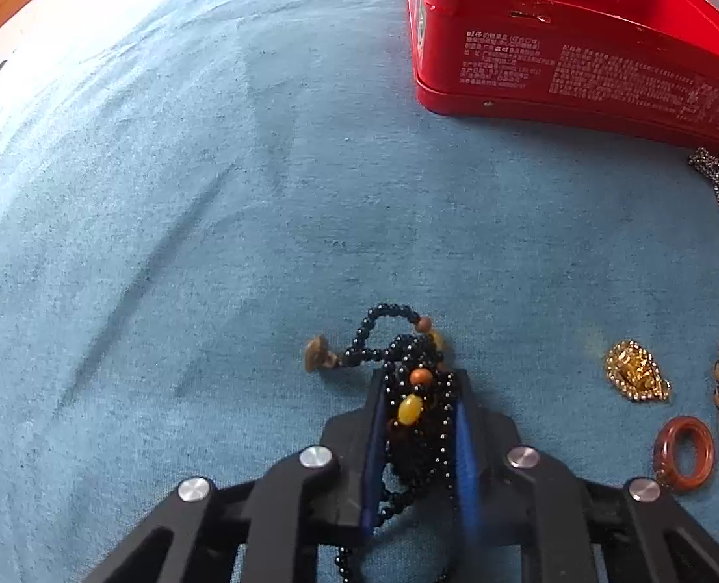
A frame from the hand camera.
camera-to-point at (x=240, y=439) distance = 12.0cm
camera-to-point at (x=261, y=347) distance = 13.3cm
camera-to-point at (x=161, y=232) distance = 15.6cm
camera-to-point at (x=212, y=160) distance = 17.2cm
camera-to-point at (x=537, y=392) distance = 12.0cm
camera-to-point at (x=474, y=276) distance = 14.0cm
